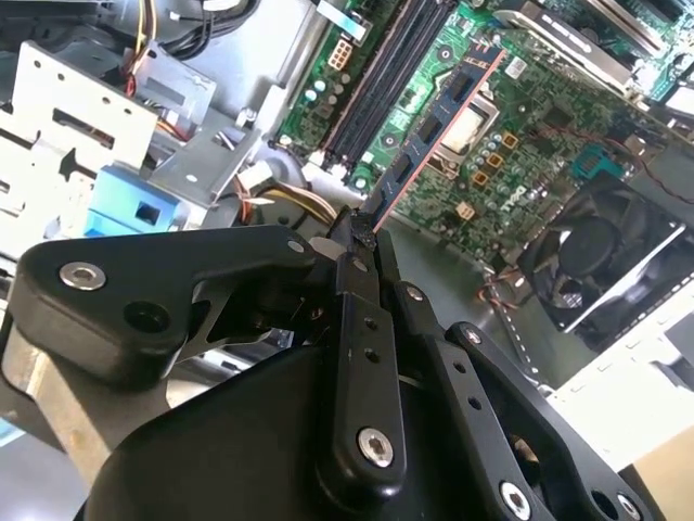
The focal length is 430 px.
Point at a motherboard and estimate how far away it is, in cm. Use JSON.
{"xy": [565, 114], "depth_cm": 33.7}
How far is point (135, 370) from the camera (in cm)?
6.5
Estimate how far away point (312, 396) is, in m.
0.075
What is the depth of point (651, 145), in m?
0.312
